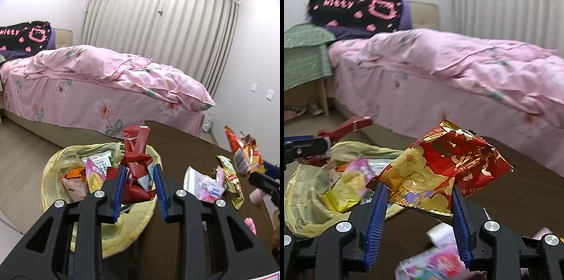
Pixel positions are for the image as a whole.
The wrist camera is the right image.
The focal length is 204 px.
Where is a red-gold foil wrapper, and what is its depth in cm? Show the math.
Position in the image: (443, 167)
Endpoints: (399, 204), (484, 140)
Apparent span = √((484 − 399)² + (204 − 140)²) = 106 px
True span ≈ 6.8 cm
Distance from the camera = focal length × true span / apparent span = 204 × 6.8 / 106 = 13.1 cm
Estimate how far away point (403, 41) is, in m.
0.806
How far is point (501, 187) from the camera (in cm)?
35.4
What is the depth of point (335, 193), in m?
0.336
